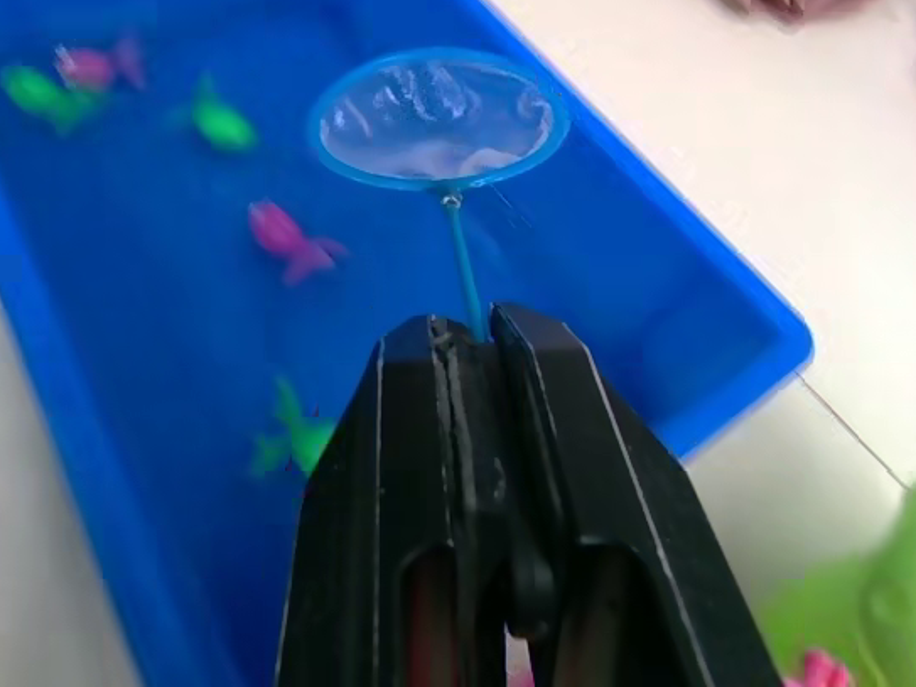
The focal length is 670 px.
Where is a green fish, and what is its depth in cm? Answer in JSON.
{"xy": [34, 91], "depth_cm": 25.6}
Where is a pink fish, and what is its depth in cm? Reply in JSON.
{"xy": [309, 255], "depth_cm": 24.5}
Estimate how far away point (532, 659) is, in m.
0.064
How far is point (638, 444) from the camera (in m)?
0.064
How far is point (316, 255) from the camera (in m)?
0.246
